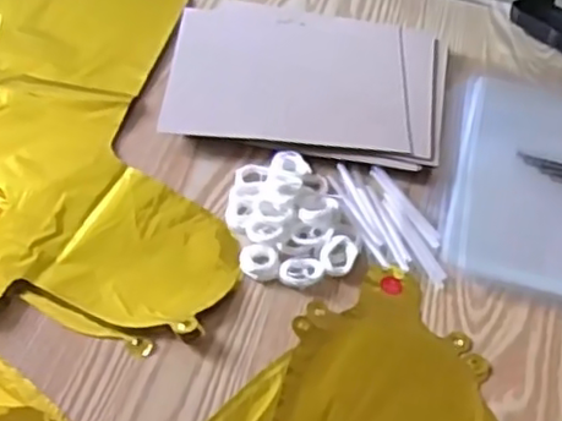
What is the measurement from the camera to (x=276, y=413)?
44.9 centimetres

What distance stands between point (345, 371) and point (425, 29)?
1.230 ft

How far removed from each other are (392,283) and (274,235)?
3.42 inches

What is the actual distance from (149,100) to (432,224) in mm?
249

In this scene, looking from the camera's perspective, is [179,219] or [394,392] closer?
[394,392]

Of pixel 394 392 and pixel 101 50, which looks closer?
pixel 394 392

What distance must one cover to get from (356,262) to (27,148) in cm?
26.5

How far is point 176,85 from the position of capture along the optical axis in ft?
2.075

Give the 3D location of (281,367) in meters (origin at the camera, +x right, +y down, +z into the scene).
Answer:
(0.000, 0.096, 0.470)

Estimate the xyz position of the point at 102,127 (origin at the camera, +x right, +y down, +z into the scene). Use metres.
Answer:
(-0.139, -0.064, 0.606)

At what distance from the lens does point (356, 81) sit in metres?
0.646

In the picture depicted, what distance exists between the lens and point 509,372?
0.481 meters

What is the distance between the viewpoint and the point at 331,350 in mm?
478

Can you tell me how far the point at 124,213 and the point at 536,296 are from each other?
0.292 m

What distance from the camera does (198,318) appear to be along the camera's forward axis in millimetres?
487

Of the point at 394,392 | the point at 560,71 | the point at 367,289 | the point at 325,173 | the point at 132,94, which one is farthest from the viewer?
the point at 560,71

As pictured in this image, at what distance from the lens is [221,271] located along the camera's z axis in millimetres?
517

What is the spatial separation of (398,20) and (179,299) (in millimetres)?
388

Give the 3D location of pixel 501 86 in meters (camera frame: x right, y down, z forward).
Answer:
(0.192, -0.108, 0.669)

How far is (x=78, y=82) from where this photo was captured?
64.5cm

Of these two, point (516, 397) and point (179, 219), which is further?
point (179, 219)

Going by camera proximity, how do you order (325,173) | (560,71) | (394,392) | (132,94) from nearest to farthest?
1. (394,392)
2. (325,173)
3. (132,94)
4. (560,71)

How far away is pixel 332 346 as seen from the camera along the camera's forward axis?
480mm
